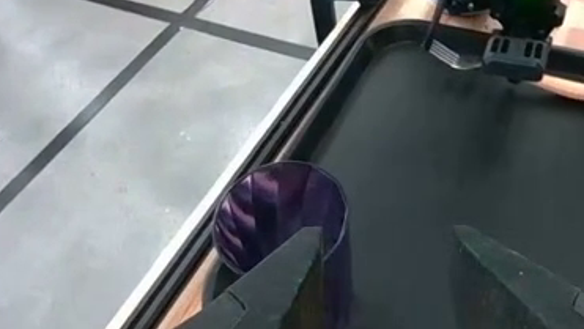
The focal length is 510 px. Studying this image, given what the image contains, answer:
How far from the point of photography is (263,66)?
2.097 metres

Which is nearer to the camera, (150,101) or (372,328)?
(372,328)

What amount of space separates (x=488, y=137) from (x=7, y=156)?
1995 mm

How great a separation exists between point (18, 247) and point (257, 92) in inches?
38.33

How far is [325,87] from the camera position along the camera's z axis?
2.020 feet

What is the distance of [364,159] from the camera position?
555mm

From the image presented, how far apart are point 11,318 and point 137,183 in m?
0.545

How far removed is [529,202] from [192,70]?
1856 mm

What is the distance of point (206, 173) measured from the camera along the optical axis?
1.795m

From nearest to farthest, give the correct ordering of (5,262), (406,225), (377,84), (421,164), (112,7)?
(406,225) → (421,164) → (377,84) → (5,262) → (112,7)

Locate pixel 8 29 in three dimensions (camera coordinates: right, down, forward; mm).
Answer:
(-1377, -664, 2635)

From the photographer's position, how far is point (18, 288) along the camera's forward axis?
165.9 cm

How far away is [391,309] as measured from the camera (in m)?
0.449

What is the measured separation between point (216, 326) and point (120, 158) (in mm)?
1959

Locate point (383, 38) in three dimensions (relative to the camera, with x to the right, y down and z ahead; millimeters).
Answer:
(120, -164, 656)

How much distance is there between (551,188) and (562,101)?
4.82 inches

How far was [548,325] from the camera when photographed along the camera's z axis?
63mm

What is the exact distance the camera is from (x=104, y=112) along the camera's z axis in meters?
2.106

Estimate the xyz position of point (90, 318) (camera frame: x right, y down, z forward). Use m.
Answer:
(-0.577, 0.447, 1.538)

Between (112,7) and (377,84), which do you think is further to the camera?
(112,7)

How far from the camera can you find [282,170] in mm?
365

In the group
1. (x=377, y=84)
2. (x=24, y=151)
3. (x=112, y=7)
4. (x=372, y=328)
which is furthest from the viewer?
(x=112, y=7)

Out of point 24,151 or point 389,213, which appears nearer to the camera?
point 389,213
